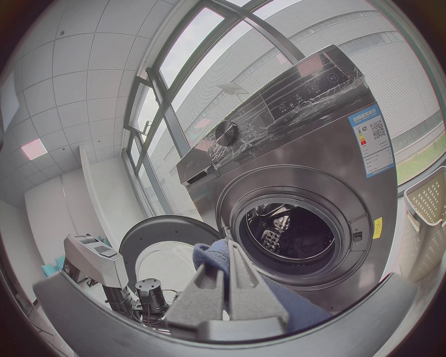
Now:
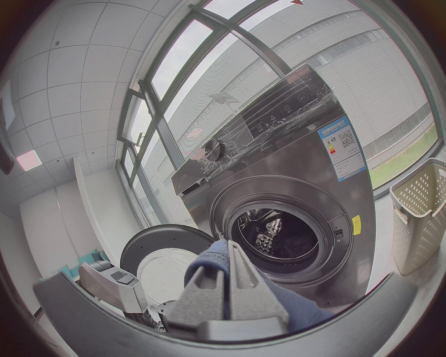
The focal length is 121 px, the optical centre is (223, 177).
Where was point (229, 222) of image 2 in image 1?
[238, 216]
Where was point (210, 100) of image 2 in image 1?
[220, 90]
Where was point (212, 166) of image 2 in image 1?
[223, 152]
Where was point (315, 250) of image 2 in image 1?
[327, 252]
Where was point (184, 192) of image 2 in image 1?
[189, 181]
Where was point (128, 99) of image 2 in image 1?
[135, 87]
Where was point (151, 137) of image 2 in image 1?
[158, 125]
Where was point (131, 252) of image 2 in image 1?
[130, 243]
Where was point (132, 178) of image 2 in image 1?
[138, 167]
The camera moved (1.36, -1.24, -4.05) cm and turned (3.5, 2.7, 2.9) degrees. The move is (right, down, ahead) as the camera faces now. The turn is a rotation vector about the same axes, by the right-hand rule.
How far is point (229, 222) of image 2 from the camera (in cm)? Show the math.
Same point in image 1: (238, 216)
Lens distortion: small
Corrected for the turn = (238, 216) rotated by (-3.5, -2.7, -2.9) degrees = (235, 223)
Parallax in x = 235 − 229 = 6 px, too small to triangulate
Estimated depth ≈ 38.5 cm
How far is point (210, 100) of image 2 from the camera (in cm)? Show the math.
Same point in image 1: (220, 90)
Lens distortion: too large to triangulate
Estimated depth ≈ 114.2 cm
